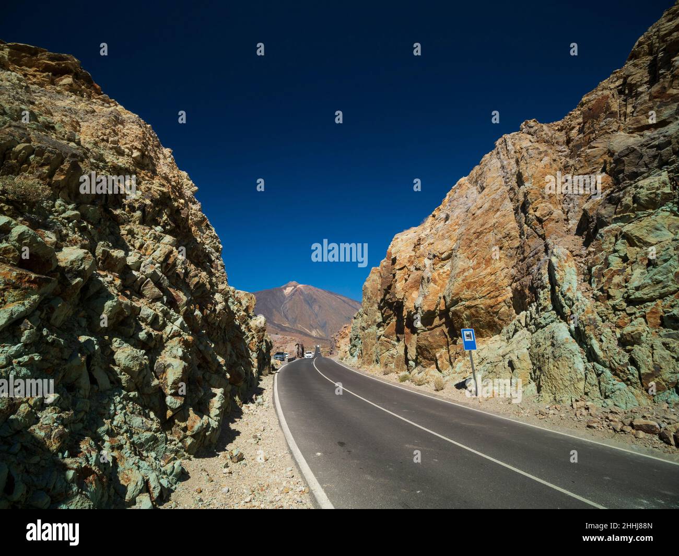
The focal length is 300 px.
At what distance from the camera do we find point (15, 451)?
2920mm

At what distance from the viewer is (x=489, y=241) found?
61.4ft

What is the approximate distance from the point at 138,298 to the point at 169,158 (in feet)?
31.7

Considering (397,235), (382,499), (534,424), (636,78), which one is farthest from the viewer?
(397,235)

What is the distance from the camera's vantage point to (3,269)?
372cm

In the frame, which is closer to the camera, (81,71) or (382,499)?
(382,499)

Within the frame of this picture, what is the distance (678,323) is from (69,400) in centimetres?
1436

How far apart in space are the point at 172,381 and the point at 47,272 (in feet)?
8.83

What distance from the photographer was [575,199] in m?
15.7

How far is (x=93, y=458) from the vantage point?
3604mm

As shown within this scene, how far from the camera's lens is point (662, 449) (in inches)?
277

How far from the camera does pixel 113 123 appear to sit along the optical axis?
962cm

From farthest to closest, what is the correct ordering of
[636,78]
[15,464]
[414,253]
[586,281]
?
[414,253] > [636,78] > [586,281] > [15,464]

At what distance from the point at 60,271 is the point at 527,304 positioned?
680 inches

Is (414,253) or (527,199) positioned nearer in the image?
(527,199)

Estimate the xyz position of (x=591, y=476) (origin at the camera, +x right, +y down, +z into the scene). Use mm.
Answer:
(4810, 3798, 5703)

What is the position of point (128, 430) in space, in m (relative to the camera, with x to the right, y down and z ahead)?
(-3.19, 2.31, 4.52)

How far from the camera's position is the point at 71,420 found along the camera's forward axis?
12.2ft

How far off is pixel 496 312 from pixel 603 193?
7.42 metres

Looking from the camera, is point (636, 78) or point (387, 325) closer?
point (636, 78)

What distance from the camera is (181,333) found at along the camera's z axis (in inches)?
261

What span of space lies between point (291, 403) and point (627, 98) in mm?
22693

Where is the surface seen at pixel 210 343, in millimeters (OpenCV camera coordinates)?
(-3764, 1924, 8734)
